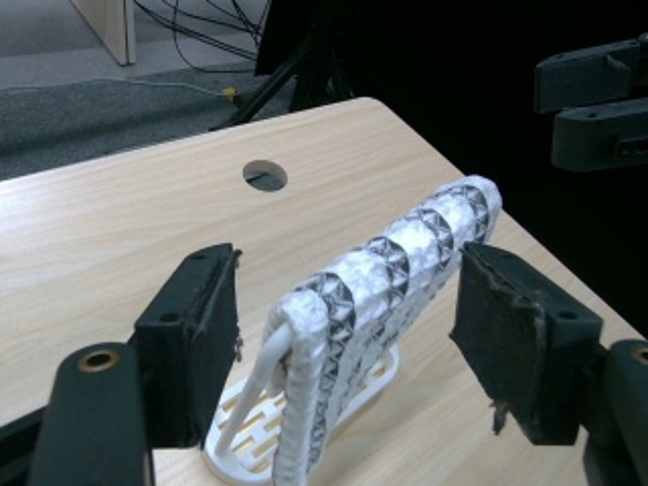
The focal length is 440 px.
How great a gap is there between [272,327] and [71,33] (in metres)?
1.880

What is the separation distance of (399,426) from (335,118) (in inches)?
15.34

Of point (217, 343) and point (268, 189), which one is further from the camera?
point (268, 189)

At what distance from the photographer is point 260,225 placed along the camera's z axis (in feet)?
1.403

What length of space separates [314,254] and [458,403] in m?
0.182

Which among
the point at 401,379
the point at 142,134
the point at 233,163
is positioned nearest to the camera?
the point at 401,379

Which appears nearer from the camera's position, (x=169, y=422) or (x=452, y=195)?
(x=169, y=422)

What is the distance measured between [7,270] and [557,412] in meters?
0.381

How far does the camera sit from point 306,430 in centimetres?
17.5

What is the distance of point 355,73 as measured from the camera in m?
1.458

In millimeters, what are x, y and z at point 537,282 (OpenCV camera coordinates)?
(39, 7, 81)

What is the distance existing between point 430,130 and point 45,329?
1.148 metres

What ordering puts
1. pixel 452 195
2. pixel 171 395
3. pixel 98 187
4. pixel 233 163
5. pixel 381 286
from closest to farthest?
pixel 171 395 < pixel 381 286 < pixel 452 195 < pixel 98 187 < pixel 233 163

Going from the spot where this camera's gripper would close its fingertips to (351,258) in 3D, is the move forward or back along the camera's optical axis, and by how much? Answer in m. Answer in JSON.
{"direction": "forward", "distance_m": 0.059}

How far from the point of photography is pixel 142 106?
4.726 feet

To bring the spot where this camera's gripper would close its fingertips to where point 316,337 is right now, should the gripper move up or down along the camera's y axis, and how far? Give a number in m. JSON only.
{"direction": "down", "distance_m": 0.026}

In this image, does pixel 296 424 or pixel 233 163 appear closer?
pixel 296 424

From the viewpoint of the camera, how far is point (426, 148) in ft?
1.943

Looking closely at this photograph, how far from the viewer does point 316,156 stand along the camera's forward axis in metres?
0.517

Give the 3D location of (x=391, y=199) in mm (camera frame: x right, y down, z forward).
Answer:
(78, -50, 506)

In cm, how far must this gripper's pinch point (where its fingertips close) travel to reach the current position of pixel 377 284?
5.9

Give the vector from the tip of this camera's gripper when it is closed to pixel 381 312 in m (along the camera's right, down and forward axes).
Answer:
(0.015, 0.021, 0.063)

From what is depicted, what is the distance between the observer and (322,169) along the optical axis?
0.506 metres

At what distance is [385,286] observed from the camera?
6.75 inches

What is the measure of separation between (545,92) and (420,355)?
250 mm

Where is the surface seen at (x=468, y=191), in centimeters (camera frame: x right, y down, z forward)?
(7.1, -2.5, 21.8)

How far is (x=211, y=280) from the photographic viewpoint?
85mm
